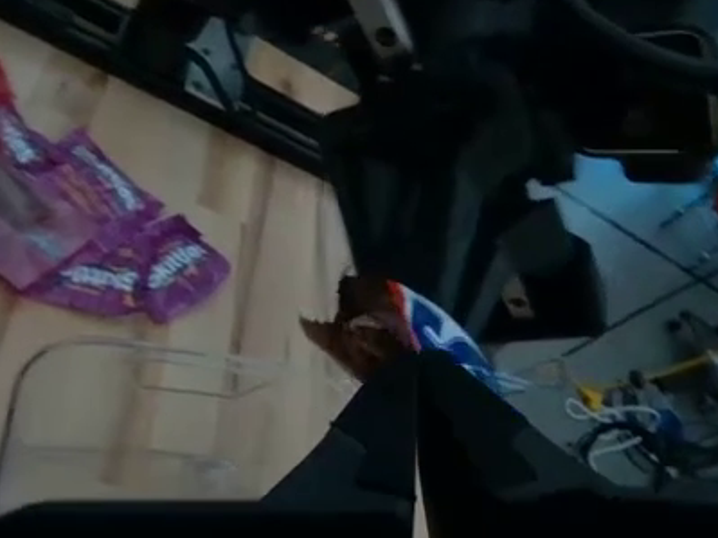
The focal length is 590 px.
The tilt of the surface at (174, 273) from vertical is 81 deg.
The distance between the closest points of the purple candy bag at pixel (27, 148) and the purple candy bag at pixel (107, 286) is 7 centimeters.
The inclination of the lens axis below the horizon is 39 deg.
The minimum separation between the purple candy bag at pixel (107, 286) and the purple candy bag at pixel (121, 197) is 3 centimeters.
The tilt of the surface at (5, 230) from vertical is 85 deg.
